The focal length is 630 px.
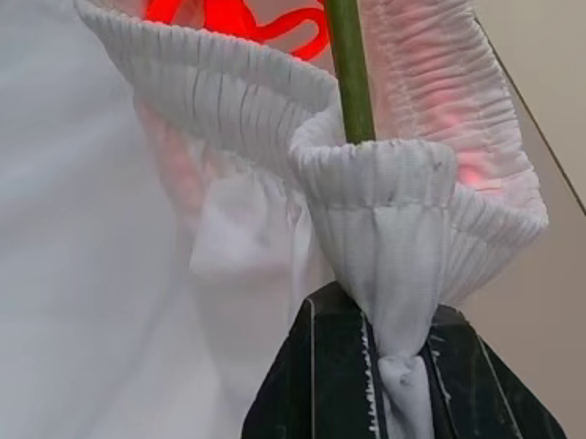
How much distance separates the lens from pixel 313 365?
67 millimetres

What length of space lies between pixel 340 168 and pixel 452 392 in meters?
0.03

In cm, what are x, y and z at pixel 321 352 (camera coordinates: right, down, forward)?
(0.3, 1.5, 6.8)

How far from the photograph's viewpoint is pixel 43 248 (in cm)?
23.3

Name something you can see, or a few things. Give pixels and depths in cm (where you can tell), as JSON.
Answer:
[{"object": "waistband", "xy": [386, 196], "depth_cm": 7.4}, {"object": "hanger wire", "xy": [341, 3]}]

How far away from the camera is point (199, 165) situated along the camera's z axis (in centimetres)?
13.9

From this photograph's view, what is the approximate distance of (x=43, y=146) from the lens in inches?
9.98

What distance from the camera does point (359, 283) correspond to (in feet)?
0.24

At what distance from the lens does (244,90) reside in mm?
117

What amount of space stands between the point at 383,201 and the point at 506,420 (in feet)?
0.09

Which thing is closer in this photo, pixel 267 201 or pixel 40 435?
pixel 267 201

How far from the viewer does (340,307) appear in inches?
2.91

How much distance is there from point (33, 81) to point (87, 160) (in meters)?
0.05

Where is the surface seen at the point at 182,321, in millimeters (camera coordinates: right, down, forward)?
(-40, 37, 226)

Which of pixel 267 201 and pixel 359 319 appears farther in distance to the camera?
pixel 267 201

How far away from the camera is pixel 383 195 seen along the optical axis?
2.91 inches

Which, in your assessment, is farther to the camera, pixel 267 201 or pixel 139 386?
pixel 139 386
